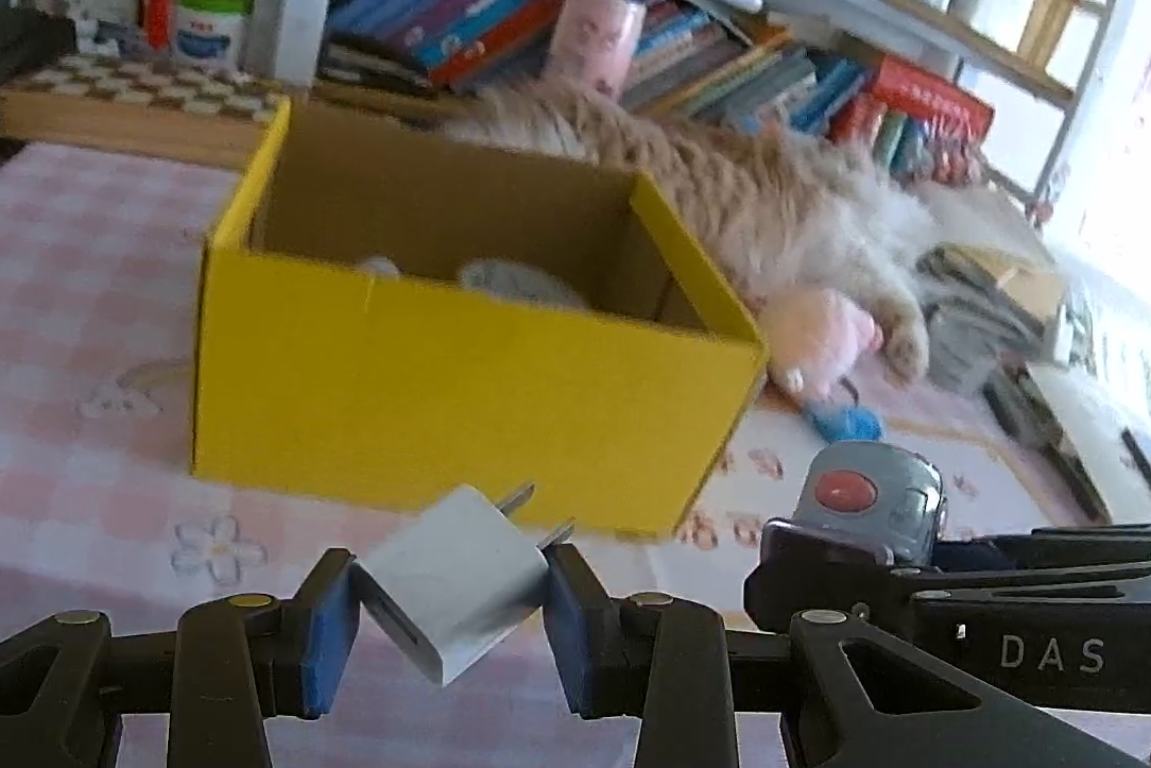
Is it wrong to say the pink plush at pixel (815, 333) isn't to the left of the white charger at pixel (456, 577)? no
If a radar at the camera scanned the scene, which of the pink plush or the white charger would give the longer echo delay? the pink plush
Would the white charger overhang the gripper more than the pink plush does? no
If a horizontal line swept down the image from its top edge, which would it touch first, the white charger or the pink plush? the pink plush
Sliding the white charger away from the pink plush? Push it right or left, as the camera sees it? left
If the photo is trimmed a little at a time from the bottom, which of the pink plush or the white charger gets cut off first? the white charger
